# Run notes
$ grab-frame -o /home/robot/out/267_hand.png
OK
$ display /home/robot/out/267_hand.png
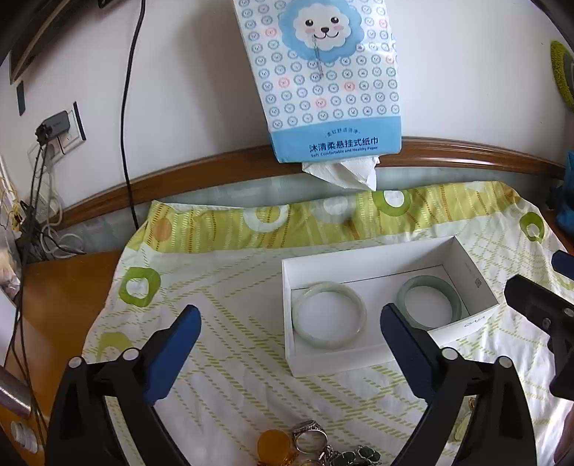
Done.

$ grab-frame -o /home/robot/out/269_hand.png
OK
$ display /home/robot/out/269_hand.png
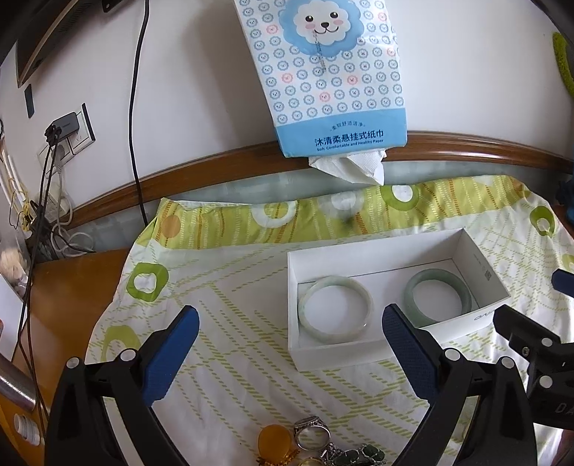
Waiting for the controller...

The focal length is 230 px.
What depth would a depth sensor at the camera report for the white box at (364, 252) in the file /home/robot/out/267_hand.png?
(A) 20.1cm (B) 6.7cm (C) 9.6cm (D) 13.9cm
(A)
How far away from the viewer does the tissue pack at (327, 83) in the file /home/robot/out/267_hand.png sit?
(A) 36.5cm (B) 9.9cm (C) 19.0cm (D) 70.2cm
(C)
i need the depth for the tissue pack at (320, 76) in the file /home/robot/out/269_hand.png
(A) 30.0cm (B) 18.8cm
(B)
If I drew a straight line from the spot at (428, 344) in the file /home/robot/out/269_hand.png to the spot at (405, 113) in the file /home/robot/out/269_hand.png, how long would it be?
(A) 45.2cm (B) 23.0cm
(B)
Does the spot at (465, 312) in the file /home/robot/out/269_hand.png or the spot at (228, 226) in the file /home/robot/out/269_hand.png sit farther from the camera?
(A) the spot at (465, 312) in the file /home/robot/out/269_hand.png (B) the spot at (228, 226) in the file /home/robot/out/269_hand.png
(B)
